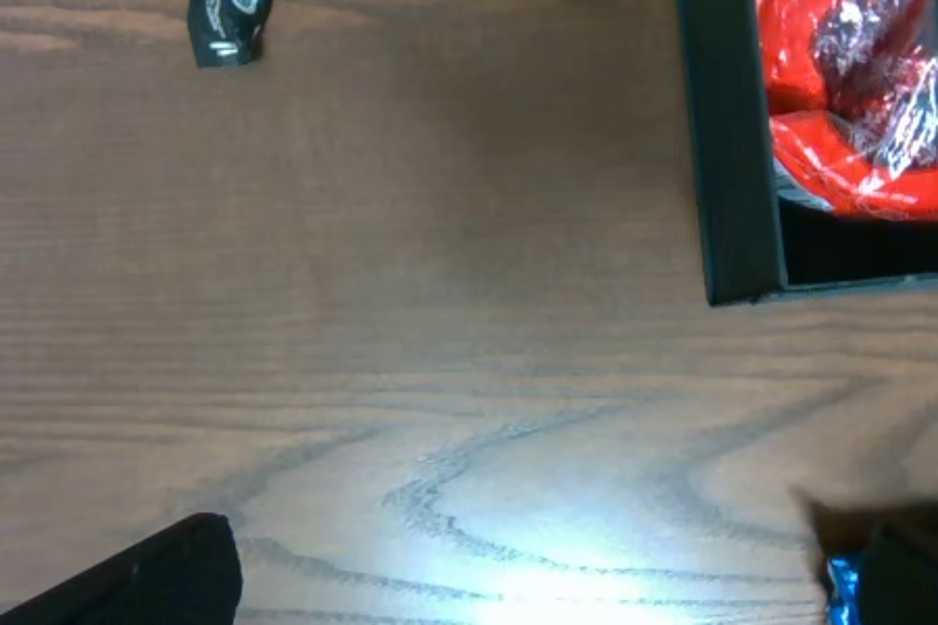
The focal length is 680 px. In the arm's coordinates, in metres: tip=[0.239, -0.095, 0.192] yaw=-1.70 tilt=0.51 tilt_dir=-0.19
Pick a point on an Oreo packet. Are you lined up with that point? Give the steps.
Oreo packet: at (238, 5)
Going straight down, the gripper lands at: (524, 418)
Gap right in the picture ~ -0.122 m
Gap up in the picture ~ 0.174 m
Picture right, in the arm's axes = (cos(yaw), sin(yaw)) = (cos(-1.70), sin(-1.70)) = (-0.129, -0.992)
Picture up, in the arm's axes = (-sin(yaw), cos(yaw)) = (0.992, -0.129)
Move = gap right * picture right + gap up * picture up = -0.122 * (-0.129, -0.992) + 0.174 * (0.992, -0.129) = (0.188, 0.099) m
Target = tip + move = (0.239, -0.095) + (0.188, 0.099) = (0.427, 0.004) m
Distance to move = sqrt(0.188**2 + 0.099**2) = 0.212 m
Lined up (within 0.02 m)? 0.212 >= 0.02, so no
